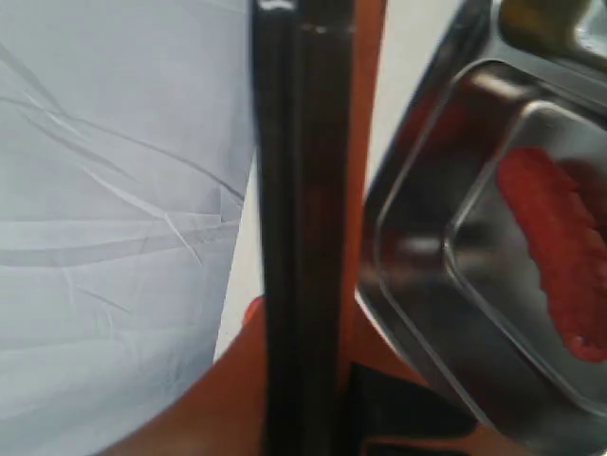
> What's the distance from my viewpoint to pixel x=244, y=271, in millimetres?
About 502mm.
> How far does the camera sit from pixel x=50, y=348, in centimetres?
About 51.2cm from the camera.
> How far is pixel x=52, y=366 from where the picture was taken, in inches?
That's 20.4in.
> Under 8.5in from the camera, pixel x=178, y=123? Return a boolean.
false
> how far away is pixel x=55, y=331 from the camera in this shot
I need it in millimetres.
It's 510mm away.
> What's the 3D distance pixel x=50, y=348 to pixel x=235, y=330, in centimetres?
Around 20.1cm, point to point.
